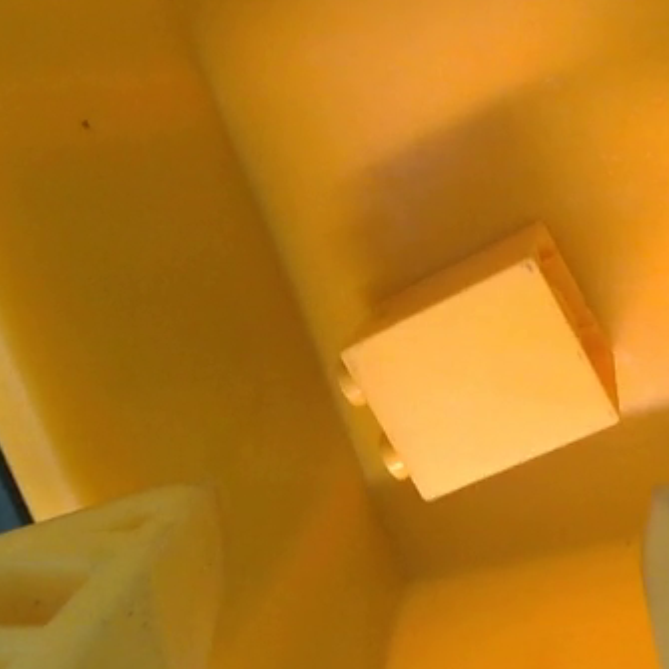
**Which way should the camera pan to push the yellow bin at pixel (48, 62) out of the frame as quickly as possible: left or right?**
right

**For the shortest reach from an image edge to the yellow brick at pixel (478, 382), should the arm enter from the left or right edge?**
right

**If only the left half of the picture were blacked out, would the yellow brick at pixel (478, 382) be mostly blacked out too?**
no

